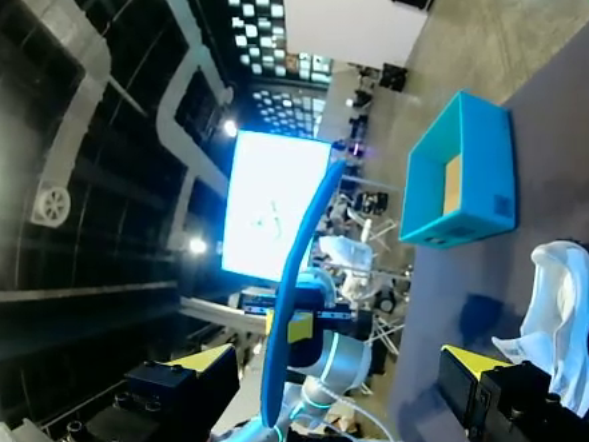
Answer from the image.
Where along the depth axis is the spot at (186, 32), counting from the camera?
~4.6 m.

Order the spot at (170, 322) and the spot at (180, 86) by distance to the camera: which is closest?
The spot at (180, 86).

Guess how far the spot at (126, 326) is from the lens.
~4.6 m.

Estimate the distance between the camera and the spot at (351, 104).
~6.3 m.

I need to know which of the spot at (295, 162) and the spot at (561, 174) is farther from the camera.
The spot at (295, 162).

